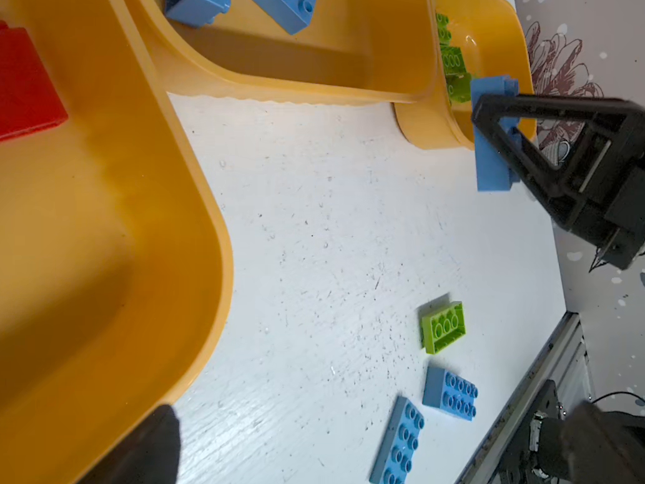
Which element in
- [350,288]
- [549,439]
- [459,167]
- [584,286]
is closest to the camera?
[350,288]

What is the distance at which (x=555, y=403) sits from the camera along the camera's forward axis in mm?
618

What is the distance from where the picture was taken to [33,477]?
0.161 meters

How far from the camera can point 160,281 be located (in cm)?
21.7

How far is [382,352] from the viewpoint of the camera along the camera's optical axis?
1.189 feet

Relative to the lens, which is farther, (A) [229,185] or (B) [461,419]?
(B) [461,419]

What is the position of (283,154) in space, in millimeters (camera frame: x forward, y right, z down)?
(297, -26, -59)

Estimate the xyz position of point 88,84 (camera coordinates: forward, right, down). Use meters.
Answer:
(0.188, -0.100, -0.064)

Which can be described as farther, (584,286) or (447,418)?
(584,286)

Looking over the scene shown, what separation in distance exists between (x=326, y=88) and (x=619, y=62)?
2.151 feet

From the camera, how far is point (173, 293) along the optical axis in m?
0.209

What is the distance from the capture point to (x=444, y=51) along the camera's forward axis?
43.5 cm

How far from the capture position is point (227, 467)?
265 millimetres

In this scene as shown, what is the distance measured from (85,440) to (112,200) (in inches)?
3.89

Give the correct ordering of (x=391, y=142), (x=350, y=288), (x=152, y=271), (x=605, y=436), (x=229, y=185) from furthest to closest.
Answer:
(x=391, y=142) → (x=350, y=288) → (x=229, y=185) → (x=152, y=271) → (x=605, y=436)

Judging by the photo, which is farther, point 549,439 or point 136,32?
point 549,439

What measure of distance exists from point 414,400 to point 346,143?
0.222 m

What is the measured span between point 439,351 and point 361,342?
0.097 metres

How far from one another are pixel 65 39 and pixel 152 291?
111mm

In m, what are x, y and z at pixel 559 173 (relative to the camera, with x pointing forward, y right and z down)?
(0.214, 0.130, -0.034)

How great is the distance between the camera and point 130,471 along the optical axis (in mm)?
86

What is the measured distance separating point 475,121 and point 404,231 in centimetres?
17.3

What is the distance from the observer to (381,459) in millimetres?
351
